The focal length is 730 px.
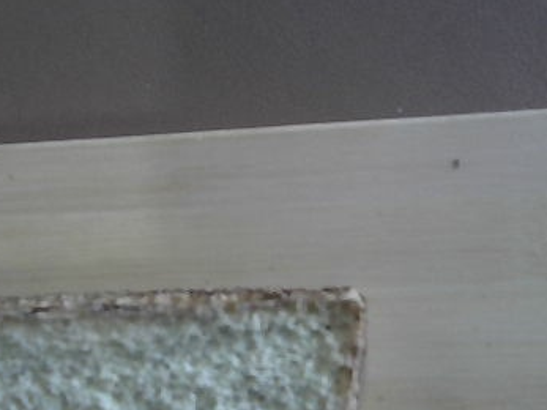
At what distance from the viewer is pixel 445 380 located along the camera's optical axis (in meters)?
0.154

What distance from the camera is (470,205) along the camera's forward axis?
0.505ft

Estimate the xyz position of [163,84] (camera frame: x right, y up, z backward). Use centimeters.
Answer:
(-2.7, 2.9, -17.5)

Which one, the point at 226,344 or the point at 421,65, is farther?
the point at 421,65

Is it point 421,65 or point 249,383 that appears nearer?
point 249,383

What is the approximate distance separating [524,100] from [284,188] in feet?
0.191

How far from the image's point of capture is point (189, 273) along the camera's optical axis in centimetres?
16.0

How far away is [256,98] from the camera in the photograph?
173 millimetres

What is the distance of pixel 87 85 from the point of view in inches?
6.98

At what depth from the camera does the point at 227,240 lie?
159 millimetres

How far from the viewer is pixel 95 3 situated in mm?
177

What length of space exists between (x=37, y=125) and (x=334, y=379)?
95 millimetres

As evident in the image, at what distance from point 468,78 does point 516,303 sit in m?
0.052

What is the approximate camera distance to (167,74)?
17.5cm

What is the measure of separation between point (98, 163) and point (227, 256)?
36 millimetres

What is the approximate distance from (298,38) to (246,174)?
3.6cm

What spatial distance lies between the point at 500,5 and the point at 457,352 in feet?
0.256

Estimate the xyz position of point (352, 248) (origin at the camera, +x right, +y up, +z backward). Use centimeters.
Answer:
(1.7, -0.9, -15.6)

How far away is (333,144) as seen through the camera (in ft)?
0.517

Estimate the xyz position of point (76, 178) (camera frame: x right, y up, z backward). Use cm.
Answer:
(-4.4, 0.6, -16.3)

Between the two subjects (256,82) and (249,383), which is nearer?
(249,383)
